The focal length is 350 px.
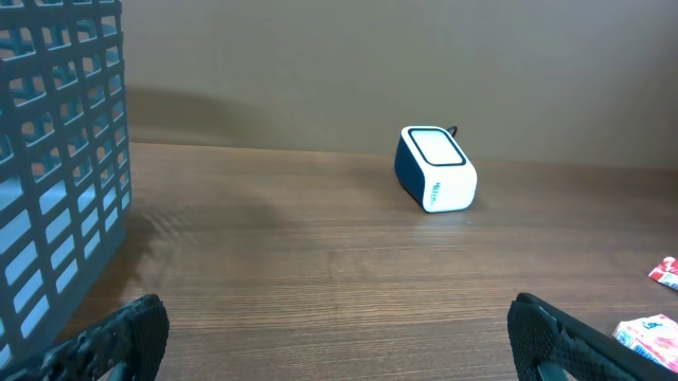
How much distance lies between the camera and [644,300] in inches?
15.14

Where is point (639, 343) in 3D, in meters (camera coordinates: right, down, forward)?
(0.264, 0.134, 0.300)

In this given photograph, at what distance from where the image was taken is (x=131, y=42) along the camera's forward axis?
49.9cm

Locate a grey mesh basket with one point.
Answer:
[53,180]

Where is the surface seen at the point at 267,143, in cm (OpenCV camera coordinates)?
(-12.9, -8.6, 61.4)

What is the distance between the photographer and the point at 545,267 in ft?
1.36

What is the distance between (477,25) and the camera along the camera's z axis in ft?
1.84

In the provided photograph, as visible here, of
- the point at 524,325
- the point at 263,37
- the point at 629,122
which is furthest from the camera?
the point at 629,122

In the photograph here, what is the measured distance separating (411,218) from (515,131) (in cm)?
36.3

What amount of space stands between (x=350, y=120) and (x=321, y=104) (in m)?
0.06

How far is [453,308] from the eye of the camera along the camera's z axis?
340 millimetres

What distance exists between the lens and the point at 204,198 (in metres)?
0.46

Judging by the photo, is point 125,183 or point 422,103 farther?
point 422,103

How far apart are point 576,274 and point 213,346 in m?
0.41

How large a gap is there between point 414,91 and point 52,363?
61.1 cm

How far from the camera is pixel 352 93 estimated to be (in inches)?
23.25

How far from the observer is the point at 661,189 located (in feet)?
2.22
